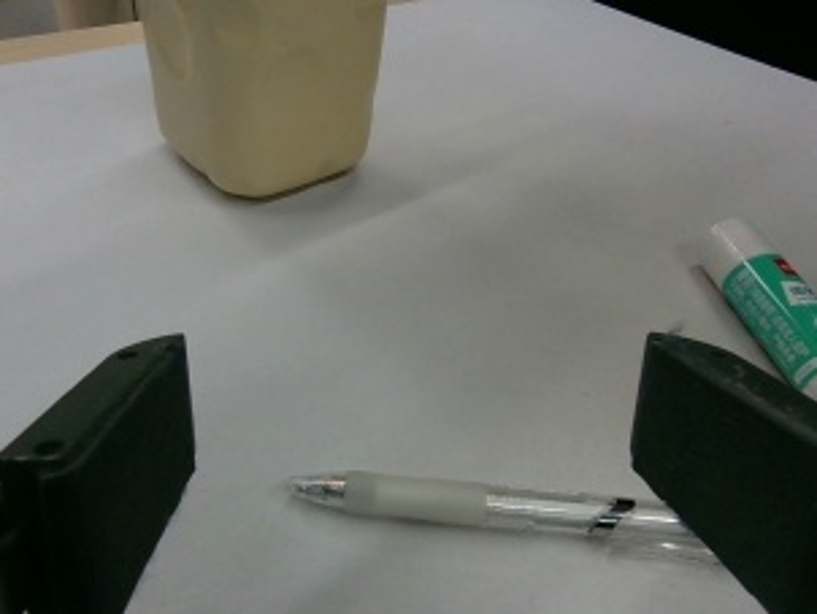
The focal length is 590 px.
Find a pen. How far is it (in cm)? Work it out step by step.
Location: (472, 504)
Endpoints: (499, 530), (504, 487)
Apparent size = √((504 - 499)² + (530 - 487)²) = 43 px
True size ≈ 1.2 cm
Depth = focal length · true size / apparent size = 590 · 1.2 / 43 = 16.5 cm
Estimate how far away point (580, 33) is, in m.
0.506
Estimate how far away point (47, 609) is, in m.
0.066
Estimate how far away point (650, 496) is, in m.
0.177
